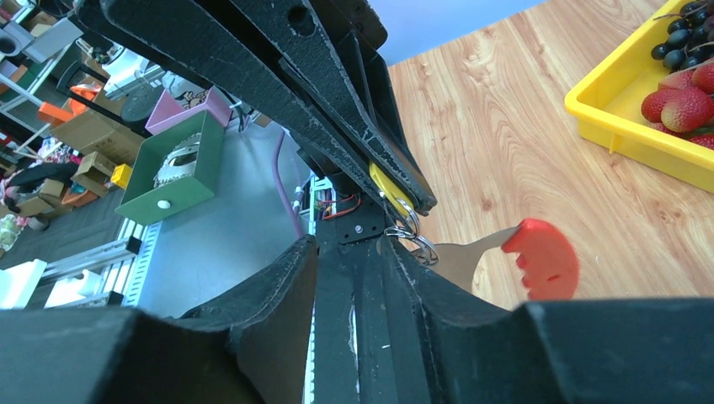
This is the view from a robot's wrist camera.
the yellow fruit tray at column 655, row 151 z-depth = 35.5 centimeters
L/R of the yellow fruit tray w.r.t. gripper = right
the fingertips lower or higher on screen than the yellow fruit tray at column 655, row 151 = lower
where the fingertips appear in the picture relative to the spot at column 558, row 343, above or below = above
